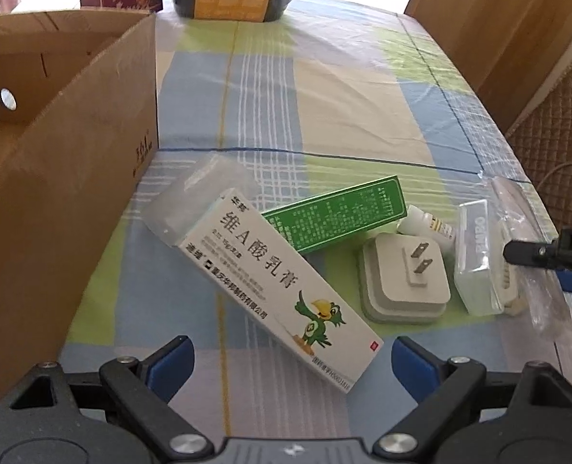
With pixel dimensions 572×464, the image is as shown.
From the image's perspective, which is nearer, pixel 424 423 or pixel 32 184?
pixel 424 423

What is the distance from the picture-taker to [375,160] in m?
0.34

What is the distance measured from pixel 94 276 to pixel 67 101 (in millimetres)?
126

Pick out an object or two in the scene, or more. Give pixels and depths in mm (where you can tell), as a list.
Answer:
- green parrot (315, 325): 180 mm
- open cardboard box (36, 178): 128 mm
- small white bottle (428, 229): 269 mm
- clear plastic case (477, 258)
- white plug adapter (404, 285): 230 mm
- green box (334, 218): 216 mm

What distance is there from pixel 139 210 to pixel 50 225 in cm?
10.7

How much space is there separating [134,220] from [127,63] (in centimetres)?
11.6

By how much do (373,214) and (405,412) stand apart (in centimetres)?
13.5

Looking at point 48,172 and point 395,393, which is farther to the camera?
point 395,393

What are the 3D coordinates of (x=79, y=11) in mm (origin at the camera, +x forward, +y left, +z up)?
(186, 145, 158)

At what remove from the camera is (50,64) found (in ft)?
0.72

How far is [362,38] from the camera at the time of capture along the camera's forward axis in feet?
1.64

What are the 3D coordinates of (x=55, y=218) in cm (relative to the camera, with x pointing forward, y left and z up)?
(15.4, 11.6, 0.8)

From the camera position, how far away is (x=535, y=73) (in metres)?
0.74

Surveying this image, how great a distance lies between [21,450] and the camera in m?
0.04

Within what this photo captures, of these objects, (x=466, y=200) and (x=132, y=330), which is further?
(x=466, y=200)

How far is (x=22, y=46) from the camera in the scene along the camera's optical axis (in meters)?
0.21

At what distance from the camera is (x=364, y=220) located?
0.23 metres

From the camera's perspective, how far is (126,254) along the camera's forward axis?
233 millimetres
